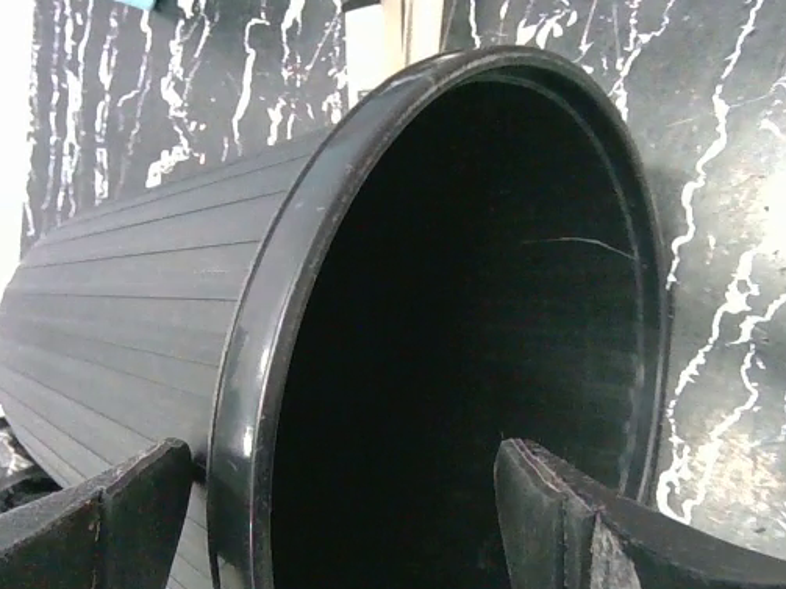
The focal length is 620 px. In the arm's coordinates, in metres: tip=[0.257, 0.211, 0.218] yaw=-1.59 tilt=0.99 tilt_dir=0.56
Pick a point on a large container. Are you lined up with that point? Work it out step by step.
Large container: at (255, 324)
Where the gripper would land, going straight down: (342, 450)
Gap right in the picture ≈ -0.001 m
Gap up in the picture ≈ 0.030 m
Picture right, in the arm's axes = (cos(yaw), sin(yaw)) = (cos(-1.59), sin(-1.59)) = (-0.019, -1.000)
Picture up, in the arm's axes = (-sin(yaw), cos(yaw)) = (1.000, -0.019)
Move = gap right · picture right + gap up · picture up = -0.001 · (-0.019, -1.000) + 0.030 · (1.000, -0.019) = (0.030, 0.000) m
Goal = tip + move = (0.257, 0.211) + (0.030, 0.000) = (0.287, 0.211) m
Length of the move = √(0.030² + 0.000²) = 0.030 m
Lined up (within 0.02 m)? 0.030 ≥ 0.02, so no
